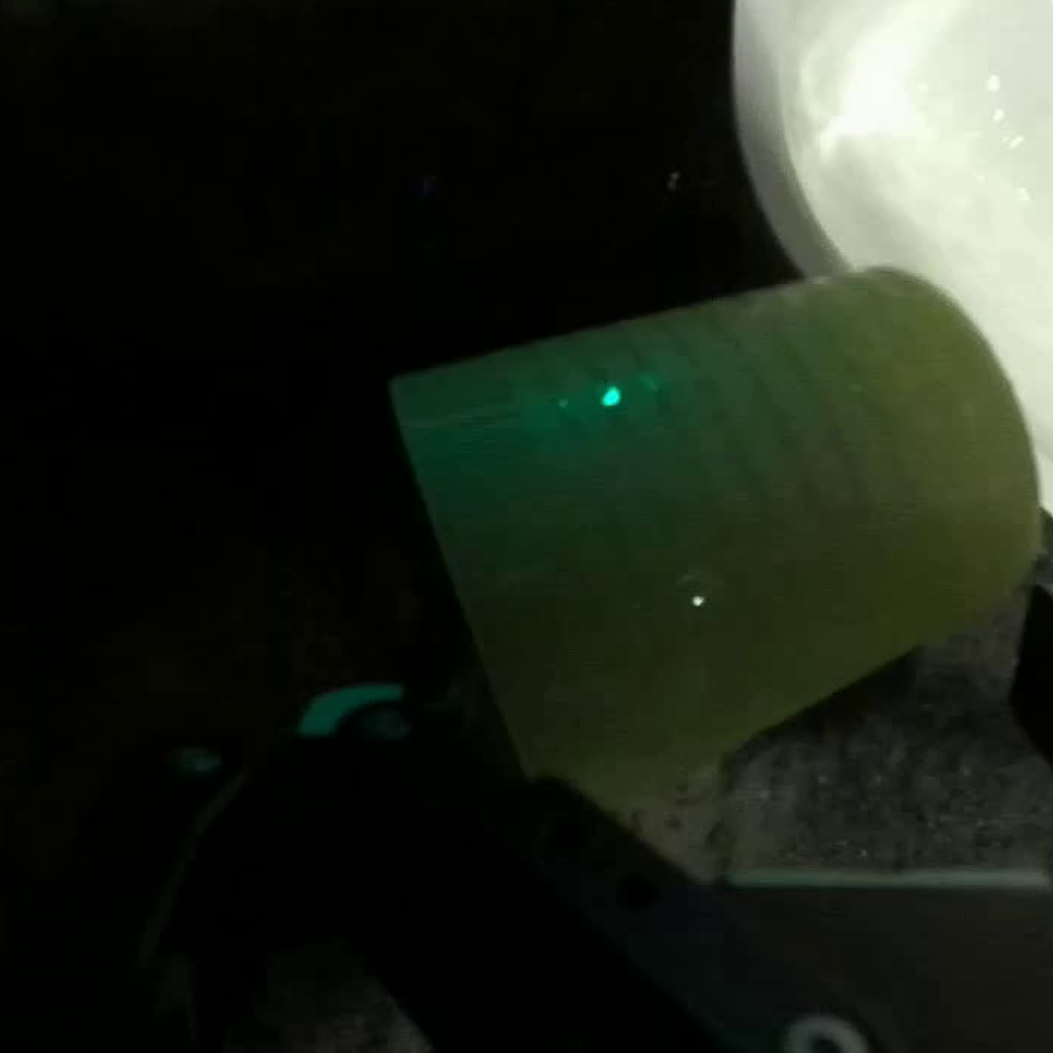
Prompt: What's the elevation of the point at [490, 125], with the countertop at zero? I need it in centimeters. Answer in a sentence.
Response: Measured up from the countertop, the point at [490, 125] is at 0.0 cm.

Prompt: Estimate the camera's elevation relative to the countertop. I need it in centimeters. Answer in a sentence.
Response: The lens's height over the countertop is 20.6 cm.

